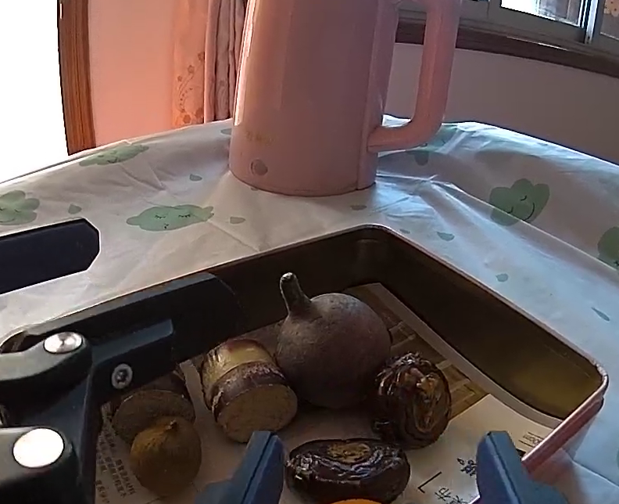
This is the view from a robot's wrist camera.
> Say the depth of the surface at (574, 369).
Approximately 16 centimeters.
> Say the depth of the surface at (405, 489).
Approximately 16 centimeters.
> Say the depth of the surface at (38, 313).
Approximately 25 centimeters.
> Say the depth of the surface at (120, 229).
Approximately 34 centimeters.
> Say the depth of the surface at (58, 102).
Approximately 93 centimeters.
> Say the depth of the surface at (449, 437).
Approximately 18 centimeters.
